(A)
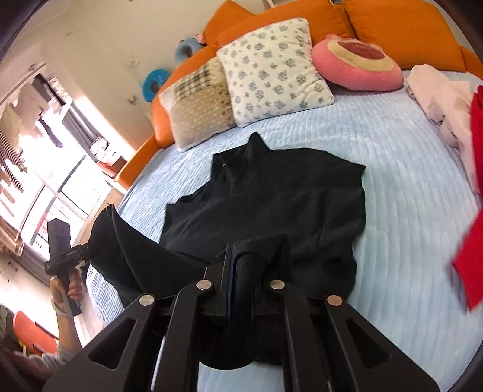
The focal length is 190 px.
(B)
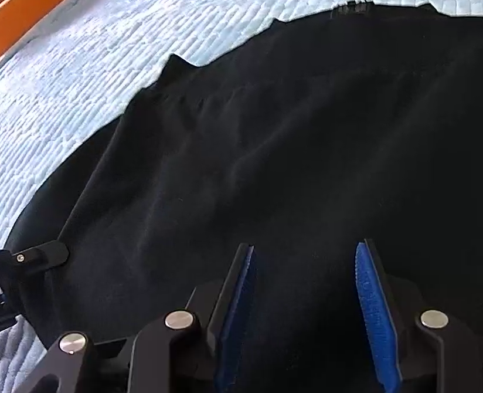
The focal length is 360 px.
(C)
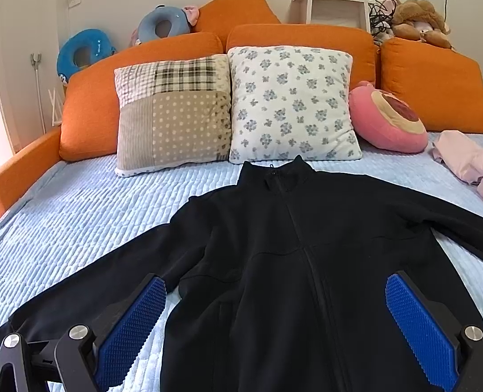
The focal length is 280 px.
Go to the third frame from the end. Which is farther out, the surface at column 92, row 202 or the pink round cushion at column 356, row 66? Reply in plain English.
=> Looking at the surface at column 92, row 202 and the pink round cushion at column 356, row 66, the one further back is the surface at column 92, row 202.
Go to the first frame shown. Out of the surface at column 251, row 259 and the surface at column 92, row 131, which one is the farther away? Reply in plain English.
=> Depth comparison of the surface at column 251, row 259 and the surface at column 92, row 131: the farther is the surface at column 92, row 131.
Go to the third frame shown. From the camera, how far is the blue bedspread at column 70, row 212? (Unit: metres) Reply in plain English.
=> The distance from the camera to the blue bedspread at column 70, row 212 is 0.664m.
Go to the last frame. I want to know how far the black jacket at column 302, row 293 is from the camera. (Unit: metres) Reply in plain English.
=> The depth of the black jacket at column 302, row 293 is 0.358m.
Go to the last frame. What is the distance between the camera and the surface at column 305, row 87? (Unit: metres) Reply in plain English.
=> The depth of the surface at column 305, row 87 is 0.742m.
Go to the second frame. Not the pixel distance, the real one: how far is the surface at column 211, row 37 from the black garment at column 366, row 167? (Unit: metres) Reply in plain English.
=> Taking depth into account, the surface at column 211, row 37 and the black garment at column 366, row 167 are 0.333m apart.
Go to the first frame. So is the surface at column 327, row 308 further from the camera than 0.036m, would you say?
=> Yep
